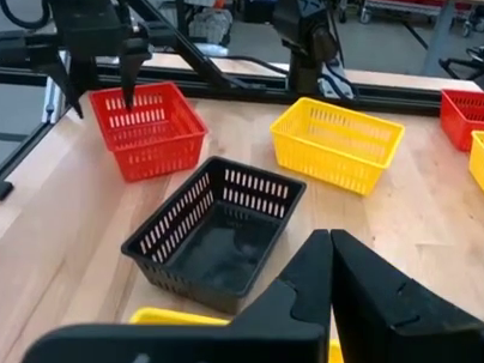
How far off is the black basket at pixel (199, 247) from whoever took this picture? Looks like 38.2 centimetres.
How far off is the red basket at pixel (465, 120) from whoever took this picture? Looks like 55.0 centimetres.
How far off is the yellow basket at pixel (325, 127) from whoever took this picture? Looks like 55.8 centimetres.
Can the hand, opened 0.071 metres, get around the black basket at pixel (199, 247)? No.
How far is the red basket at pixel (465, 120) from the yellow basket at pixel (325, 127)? approx 20.0 centimetres
